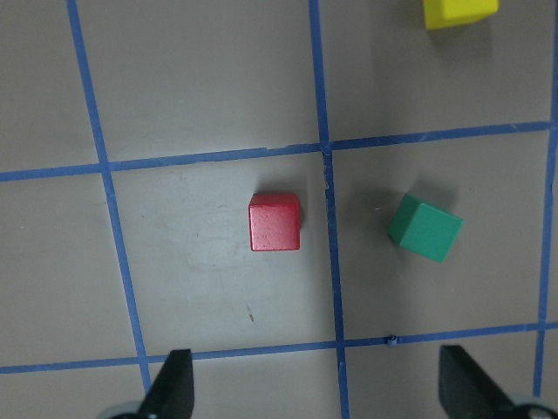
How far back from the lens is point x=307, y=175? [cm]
43.5 cm
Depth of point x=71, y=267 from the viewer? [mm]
466 mm
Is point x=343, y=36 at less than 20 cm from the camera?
no
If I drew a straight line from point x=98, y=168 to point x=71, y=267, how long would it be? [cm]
12.3 cm
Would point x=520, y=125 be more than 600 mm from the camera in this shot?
no
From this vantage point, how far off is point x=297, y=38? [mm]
397 mm
